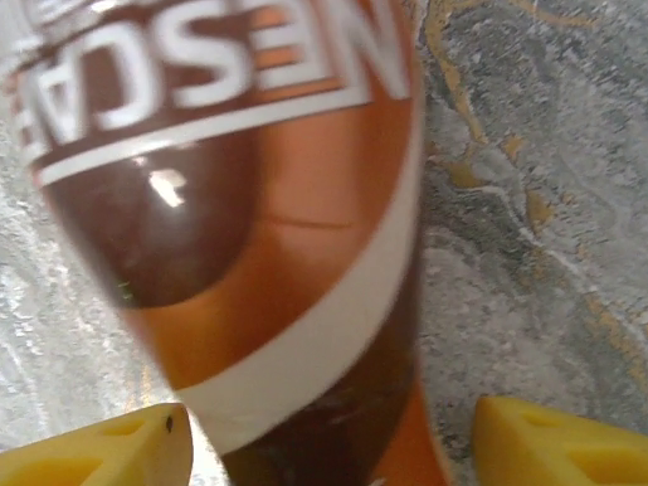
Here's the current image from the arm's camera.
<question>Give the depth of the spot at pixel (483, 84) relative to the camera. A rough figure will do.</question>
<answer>Looks like 92 millimetres.</answer>
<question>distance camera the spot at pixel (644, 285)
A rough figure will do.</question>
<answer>Around 86 millimetres.</answer>
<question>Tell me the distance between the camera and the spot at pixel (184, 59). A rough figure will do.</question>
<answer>50 millimetres from the camera.</answer>
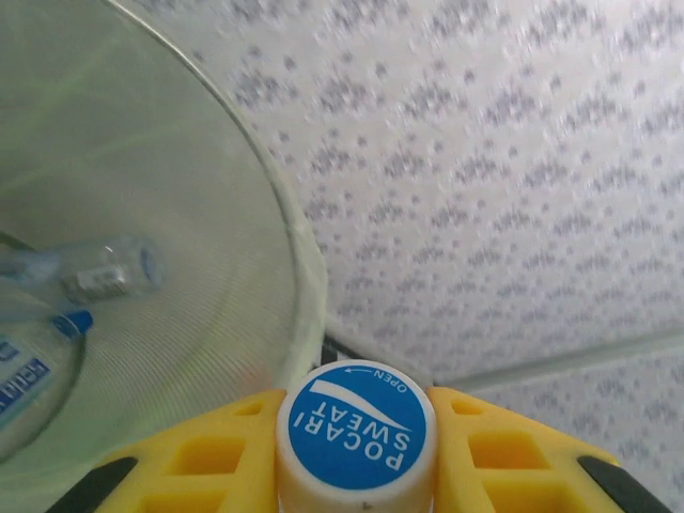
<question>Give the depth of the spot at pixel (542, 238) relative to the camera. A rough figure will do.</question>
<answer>Looks like 604 millimetres.</answer>
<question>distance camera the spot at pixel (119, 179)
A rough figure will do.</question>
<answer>Around 319 millimetres.</answer>
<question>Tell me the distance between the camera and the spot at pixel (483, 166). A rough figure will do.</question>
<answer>497 millimetres from the camera.</answer>
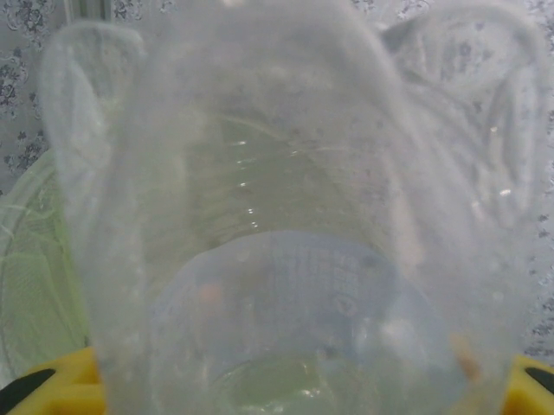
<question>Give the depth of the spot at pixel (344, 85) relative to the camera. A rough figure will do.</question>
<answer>Looks like 245 millimetres.</answer>
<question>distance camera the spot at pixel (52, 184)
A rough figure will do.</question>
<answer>Around 218 millimetres.</answer>
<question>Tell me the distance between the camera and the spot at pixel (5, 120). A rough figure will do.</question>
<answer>393 millimetres from the camera.</answer>
